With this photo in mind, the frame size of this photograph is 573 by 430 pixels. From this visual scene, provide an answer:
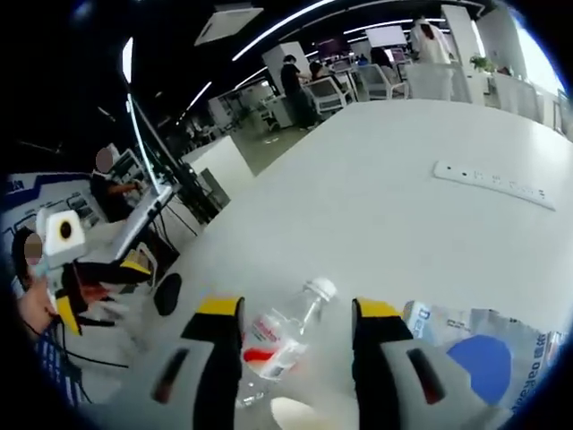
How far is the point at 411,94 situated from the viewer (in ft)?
2.68

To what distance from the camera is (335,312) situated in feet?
0.61

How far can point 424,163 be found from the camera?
28.9 cm

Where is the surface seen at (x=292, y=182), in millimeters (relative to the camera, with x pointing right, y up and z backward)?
(-6, 82, -428)

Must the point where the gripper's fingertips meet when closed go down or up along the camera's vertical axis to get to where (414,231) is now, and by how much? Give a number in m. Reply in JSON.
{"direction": "up", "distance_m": 0.037}

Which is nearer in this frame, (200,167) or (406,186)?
(406,186)

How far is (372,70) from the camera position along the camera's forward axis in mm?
1518

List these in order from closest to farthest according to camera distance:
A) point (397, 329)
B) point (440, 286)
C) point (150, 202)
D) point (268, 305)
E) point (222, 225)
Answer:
point (397, 329)
point (440, 286)
point (268, 305)
point (150, 202)
point (222, 225)

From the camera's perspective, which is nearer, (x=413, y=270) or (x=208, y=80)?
(x=413, y=270)

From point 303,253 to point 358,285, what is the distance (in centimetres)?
9.7

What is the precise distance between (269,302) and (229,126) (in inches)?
213.54

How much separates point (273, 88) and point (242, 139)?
5.848 feet

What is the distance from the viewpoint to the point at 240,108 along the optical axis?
14.810ft

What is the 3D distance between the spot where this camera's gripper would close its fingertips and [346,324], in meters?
0.08

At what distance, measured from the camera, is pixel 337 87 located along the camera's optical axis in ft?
6.62

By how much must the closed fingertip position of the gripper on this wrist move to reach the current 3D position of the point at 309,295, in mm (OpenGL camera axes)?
(3, -21, -46)

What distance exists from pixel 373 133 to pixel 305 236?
1.243 feet

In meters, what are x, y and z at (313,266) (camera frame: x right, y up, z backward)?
(0.025, -0.065, -0.243)

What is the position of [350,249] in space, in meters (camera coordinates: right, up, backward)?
(0.073, -0.042, -0.238)

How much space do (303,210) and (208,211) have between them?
0.36 metres

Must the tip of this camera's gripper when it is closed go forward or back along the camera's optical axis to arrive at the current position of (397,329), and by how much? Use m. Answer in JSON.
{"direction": "back", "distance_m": 0.063}

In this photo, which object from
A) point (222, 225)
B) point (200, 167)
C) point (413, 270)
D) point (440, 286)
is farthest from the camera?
point (200, 167)

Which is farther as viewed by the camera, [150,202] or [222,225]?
[222,225]

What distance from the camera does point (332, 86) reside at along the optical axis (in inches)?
78.93

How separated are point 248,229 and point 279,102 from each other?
12.691 feet

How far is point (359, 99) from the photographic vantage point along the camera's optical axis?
8.525ft

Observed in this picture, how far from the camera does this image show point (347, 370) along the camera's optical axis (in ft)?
0.43
